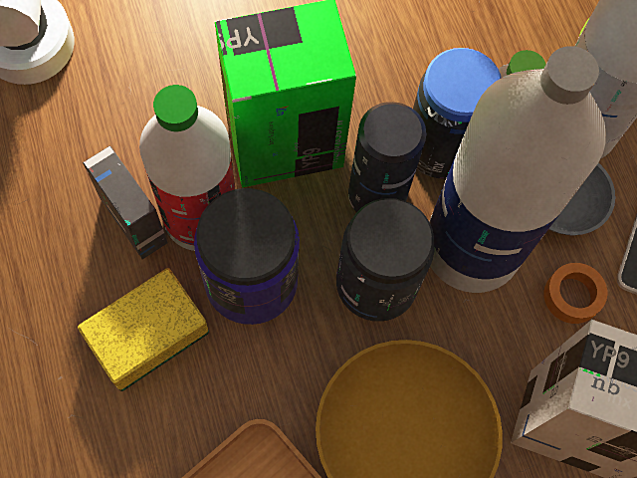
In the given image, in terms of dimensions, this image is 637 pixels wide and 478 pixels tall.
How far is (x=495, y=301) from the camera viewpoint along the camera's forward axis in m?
0.83

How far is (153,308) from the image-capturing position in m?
0.78

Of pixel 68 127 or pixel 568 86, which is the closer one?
pixel 568 86

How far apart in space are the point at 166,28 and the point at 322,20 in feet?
0.80

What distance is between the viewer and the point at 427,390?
2.613ft

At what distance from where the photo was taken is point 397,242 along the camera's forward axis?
72.1 cm

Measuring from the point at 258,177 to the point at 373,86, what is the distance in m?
0.15

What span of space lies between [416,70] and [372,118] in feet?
0.62

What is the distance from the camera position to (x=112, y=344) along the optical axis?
2.522 feet

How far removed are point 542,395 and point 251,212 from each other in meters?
0.26

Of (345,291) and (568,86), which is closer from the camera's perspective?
(568,86)

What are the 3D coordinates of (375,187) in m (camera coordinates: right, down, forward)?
(0.047, -0.042, 0.781)

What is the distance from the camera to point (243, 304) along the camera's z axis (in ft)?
2.47

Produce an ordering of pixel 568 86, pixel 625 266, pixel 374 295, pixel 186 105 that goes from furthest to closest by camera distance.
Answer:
1. pixel 625 266
2. pixel 374 295
3. pixel 186 105
4. pixel 568 86

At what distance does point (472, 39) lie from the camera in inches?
36.28

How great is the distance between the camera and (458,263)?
30.80 inches

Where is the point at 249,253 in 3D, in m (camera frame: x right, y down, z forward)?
(-0.052, 0.011, 0.711)
